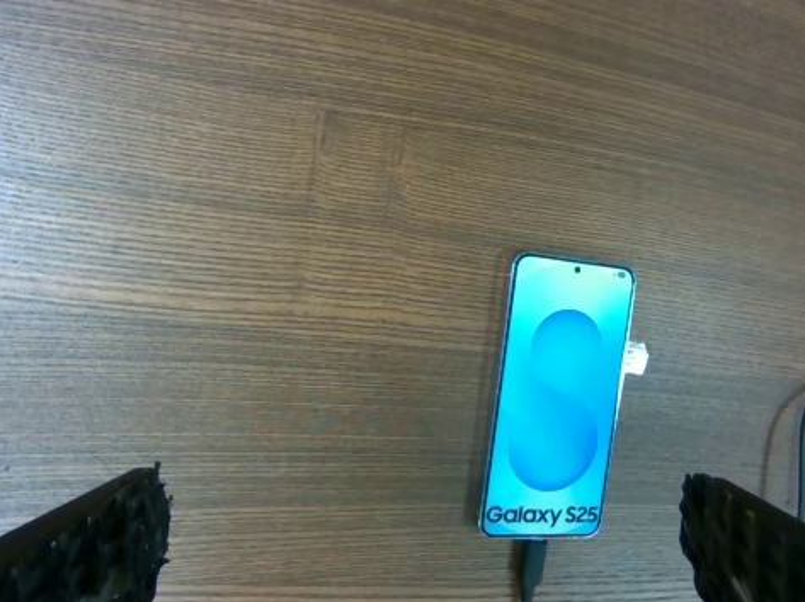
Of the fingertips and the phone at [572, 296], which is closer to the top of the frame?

The phone at [572, 296].

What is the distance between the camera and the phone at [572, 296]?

28.1 centimeters.

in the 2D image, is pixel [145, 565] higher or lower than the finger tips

Lower.

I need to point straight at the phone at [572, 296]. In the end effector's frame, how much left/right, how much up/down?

Right: 7.0 centimeters, down: 4.6 centimeters.

